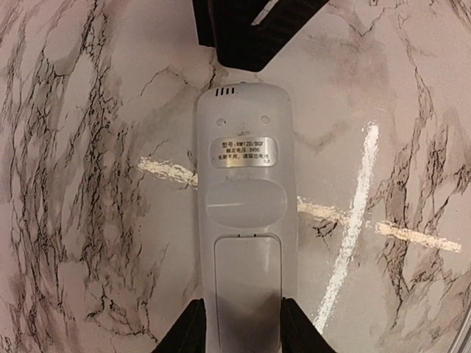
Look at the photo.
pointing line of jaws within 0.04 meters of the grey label No
